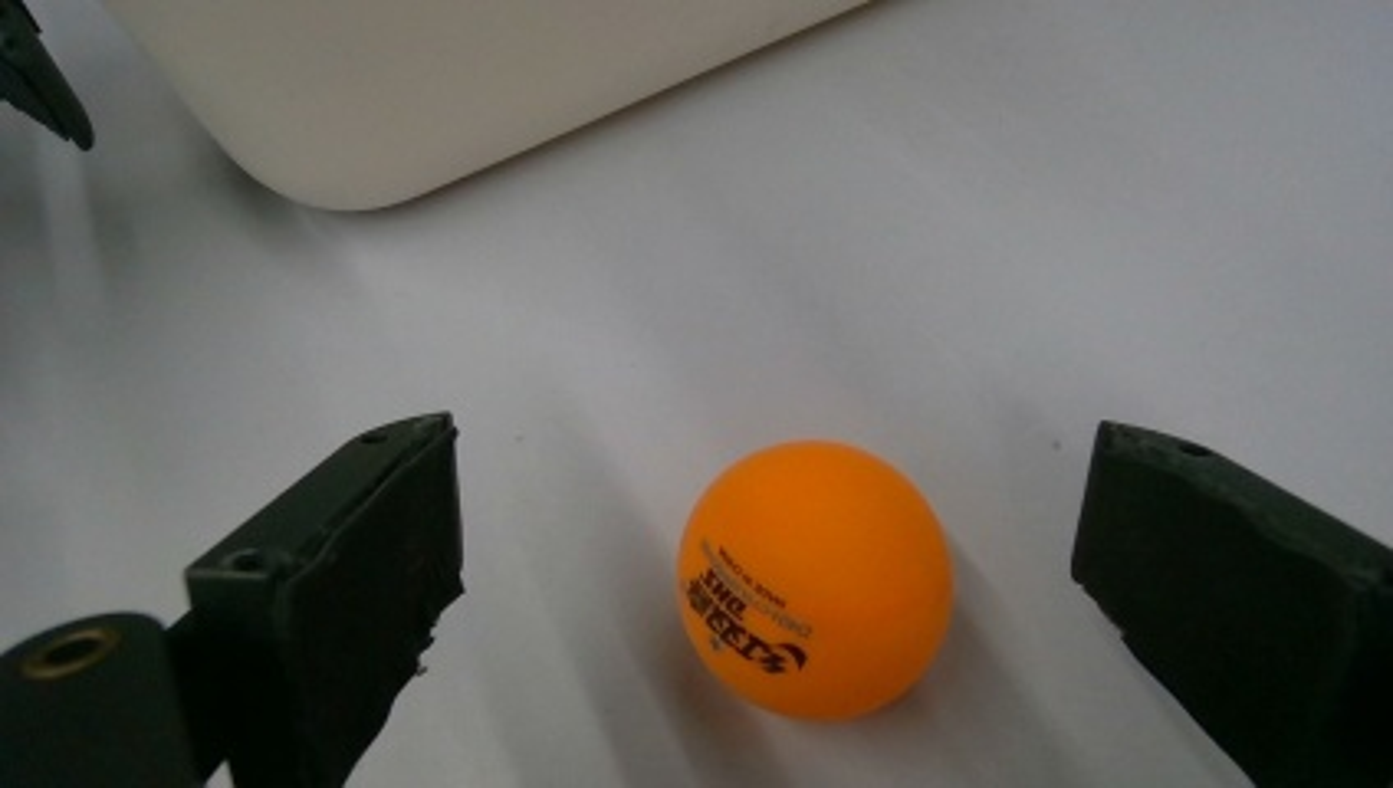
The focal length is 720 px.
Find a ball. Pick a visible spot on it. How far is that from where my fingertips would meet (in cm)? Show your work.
Where the fingertips would meet: at (751, 435), depth ~ 11.2 cm
Ball: at (816, 569), depth ~ 9.1 cm
Ahead = object depth - fingertip depth = 9.1 - 11.2 = -2.1 cm
Right of the fingertips ~ 0.7 cm
Down from the fingertips ~ 1.6 cm
Distance = sqrt(ahead**2 + right**2 + down**2) = sqrt((-2.1)**2 + 0.7**2 + 1.6**2) = 2.7 cm
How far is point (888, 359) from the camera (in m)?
0.150
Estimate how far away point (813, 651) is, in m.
0.090
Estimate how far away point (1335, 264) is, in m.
0.154
